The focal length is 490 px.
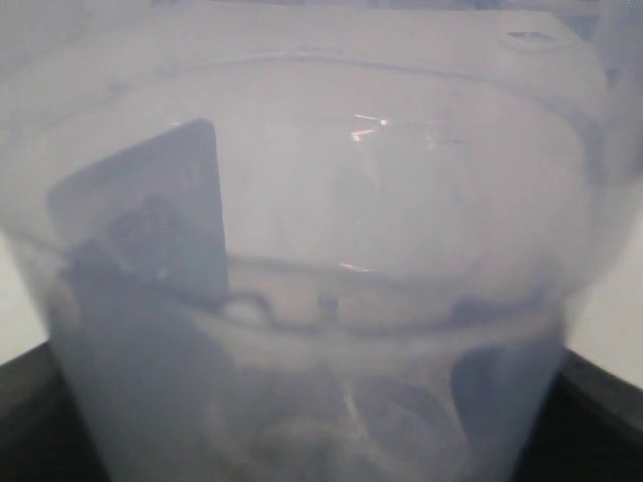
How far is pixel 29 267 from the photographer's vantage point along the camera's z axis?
238 mm

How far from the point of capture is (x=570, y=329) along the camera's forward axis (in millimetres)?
204

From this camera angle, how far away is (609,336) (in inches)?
7.84

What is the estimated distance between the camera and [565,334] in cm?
20.1

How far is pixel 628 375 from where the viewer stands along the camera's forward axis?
0.183 metres
